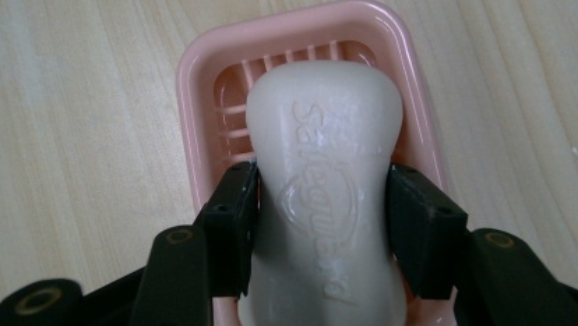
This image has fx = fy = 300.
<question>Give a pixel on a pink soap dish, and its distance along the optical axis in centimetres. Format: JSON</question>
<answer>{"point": [197, 85], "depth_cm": 10.7}</answer>
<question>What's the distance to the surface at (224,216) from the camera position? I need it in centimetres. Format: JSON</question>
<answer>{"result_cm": 6.8}</answer>
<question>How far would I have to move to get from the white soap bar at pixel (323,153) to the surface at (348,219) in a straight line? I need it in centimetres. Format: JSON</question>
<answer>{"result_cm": 1.6}</answer>
